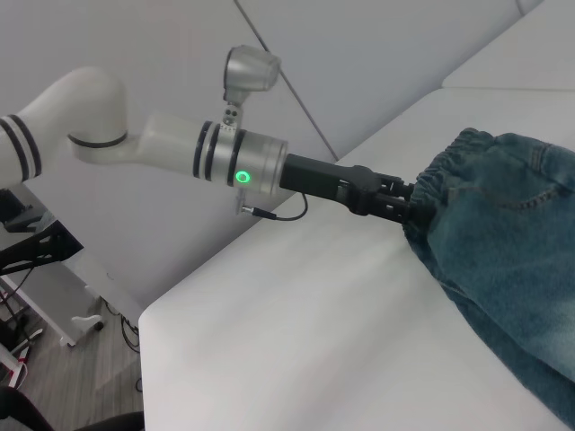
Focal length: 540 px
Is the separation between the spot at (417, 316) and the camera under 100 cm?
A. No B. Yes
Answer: B.
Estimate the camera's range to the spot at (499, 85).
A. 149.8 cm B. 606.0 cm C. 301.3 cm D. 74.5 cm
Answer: D.
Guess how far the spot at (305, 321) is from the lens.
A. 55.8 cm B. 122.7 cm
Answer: A.
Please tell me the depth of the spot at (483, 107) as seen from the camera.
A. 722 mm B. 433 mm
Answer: A.
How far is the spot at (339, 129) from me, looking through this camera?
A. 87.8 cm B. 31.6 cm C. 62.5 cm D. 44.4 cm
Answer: A.
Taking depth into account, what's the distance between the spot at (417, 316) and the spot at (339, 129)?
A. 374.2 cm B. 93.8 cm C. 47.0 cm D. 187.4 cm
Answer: C.
